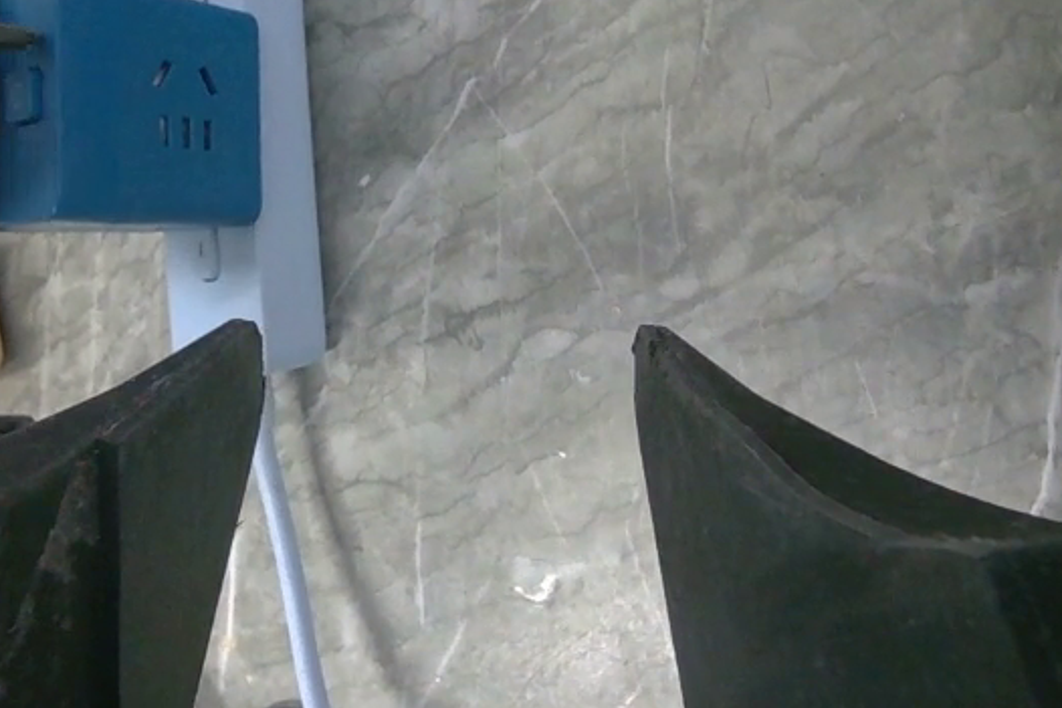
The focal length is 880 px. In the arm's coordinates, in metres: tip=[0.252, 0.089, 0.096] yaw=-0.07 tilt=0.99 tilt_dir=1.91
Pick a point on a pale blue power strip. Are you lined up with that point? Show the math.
Pale blue power strip: pixel (239, 271)
Where the gripper would land if lowered vertically: (637, 303)
Gap right in the image ≈ -0.107 m
Gap up in the image ≈ 0.008 m
Image right, in the arm's axes = (cos(yaw), sin(yaw)) = (cos(-0.07), sin(-0.07)) = (0.998, -0.070)
Image up, in the arm's axes = (-sin(yaw), cos(yaw)) = (0.070, 0.998)
Move = gap right × image right + gap up × image up = -0.107 × (0.998, -0.070) + 0.008 × (0.070, 0.998) = (-0.106, 0.015) m
Goal = tip + move = (0.252, 0.089) + (-0.106, 0.015) = (0.146, 0.104) m
Length of the move = √((-0.106)² + 0.015²) = 0.107 m
Lined up (within 0.02 m)? 0.107 ≥ 0.02, so no
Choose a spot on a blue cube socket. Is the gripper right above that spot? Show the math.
Blue cube socket: pixel (126, 101)
Where the gripper would land if lowered vertically: (637, 303)
Gap right in the image ≈ -0.099 m
Gap up in the image ≈ 0.050 m
Image right, in the arm's axes = (cos(yaw), sin(yaw)) = (cos(-0.07), sin(-0.07)) = (0.998, -0.070)
Image up, in the arm's axes = (-sin(yaw), cos(yaw)) = (0.070, 0.998)
Move = gap right × image right + gap up × image up = -0.099 × (0.998, -0.070) + 0.050 × (0.070, 0.998) = (-0.095, 0.057) m
Goal = tip + move = (0.252, 0.089) + (-0.095, 0.057) = (0.157, 0.146) m
Length of the move = √((-0.095)² + 0.057²) = 0.111 m
Lined up (within 0.02 m)? 0.111 ≥ 0.02, so no
